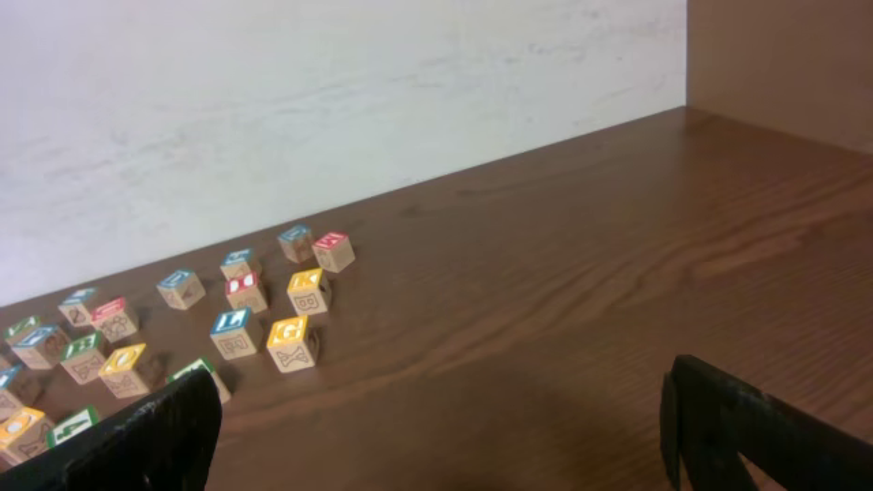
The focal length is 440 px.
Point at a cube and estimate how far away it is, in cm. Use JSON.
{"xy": [307, 285], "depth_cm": 40.4}
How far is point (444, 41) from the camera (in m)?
0.555
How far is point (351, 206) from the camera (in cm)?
61.3
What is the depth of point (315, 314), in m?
0.416
